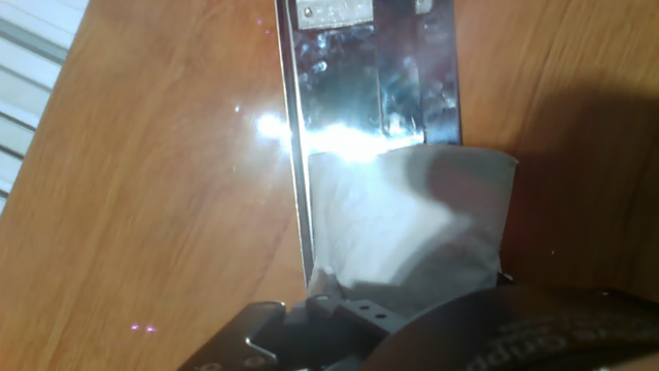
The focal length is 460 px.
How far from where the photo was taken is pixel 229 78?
0.925 ft

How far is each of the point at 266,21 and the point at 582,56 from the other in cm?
18.8

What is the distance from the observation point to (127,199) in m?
0.288

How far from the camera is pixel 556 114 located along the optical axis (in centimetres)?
27.8

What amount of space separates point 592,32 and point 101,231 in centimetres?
32.0

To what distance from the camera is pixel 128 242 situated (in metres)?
0.290

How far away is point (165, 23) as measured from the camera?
282 mm

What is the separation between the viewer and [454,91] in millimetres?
277

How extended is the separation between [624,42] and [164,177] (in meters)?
0.287

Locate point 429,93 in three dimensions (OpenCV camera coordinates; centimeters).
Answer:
(5.6, -5.6, 27.7)

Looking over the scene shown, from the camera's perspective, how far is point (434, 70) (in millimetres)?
276

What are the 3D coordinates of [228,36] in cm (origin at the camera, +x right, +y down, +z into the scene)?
(-6.5, -9.1, 28.1)

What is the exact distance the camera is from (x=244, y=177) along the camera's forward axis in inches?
11.23

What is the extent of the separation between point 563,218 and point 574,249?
0.065ft

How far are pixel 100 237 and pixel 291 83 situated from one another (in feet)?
0.499

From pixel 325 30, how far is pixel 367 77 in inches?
1.46

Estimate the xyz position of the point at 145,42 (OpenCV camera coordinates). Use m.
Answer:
(-0.115, -0.087, 0.283)

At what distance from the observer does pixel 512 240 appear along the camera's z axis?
28.3 cm
